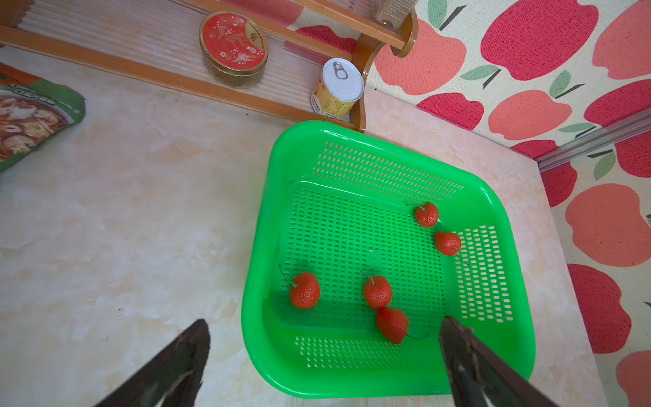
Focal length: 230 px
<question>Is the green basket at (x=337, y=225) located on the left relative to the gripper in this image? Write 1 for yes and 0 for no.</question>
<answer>0</answer>
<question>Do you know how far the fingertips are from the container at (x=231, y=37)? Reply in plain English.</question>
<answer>39.5 centimeters.</answer>
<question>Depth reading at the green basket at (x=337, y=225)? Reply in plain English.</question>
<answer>35.0 centimeters.</answer>
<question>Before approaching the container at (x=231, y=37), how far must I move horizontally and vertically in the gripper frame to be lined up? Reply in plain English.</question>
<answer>The in-plane displacement from the gripper axis to the container at (x=231, y=37) amounts to 13.5 centimeters to the left and 13.8 centimeters up.</answer>
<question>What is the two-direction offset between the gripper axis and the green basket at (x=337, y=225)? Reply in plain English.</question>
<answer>You'd move 2.4 centimeters to the right and 10.3 centimeters down.</answer>
